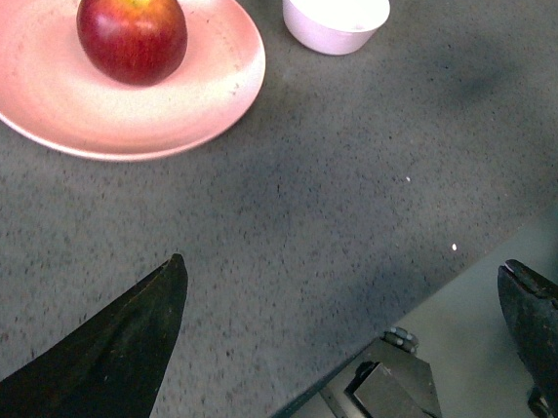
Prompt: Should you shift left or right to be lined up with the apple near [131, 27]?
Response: Left

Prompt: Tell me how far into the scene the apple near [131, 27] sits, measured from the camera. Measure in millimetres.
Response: Approximately 272 mm

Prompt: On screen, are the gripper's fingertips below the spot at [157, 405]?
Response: No

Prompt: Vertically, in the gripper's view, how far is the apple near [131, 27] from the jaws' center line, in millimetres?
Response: 33 mm up

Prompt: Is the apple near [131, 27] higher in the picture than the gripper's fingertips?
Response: Yes

